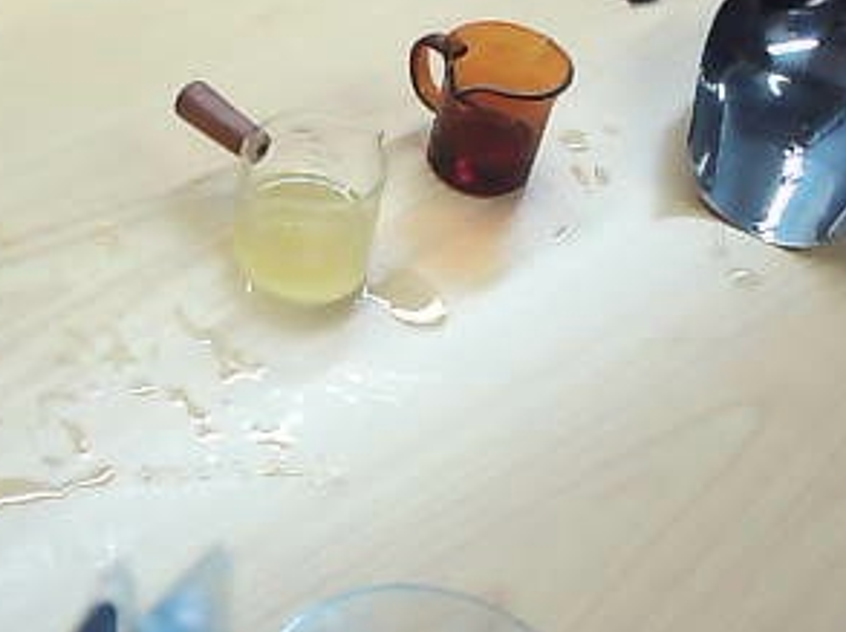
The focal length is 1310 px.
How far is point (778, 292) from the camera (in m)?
0.57
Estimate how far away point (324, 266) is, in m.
0.54
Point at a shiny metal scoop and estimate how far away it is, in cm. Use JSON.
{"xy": [833, 93], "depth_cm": 63.6}
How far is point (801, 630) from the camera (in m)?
0.45
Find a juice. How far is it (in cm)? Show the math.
Pixel: (301, 229)
Endpoints: (235, 225), (368, 250)
Apparent size = sqrt((368 - 235)^2 + (250 - 225)^2) = 135 px
Actual size: about 5.7 cm
Distance = focal length * actual size / apparent size = 1310 * 5.7 / 135 = 55.3 cm
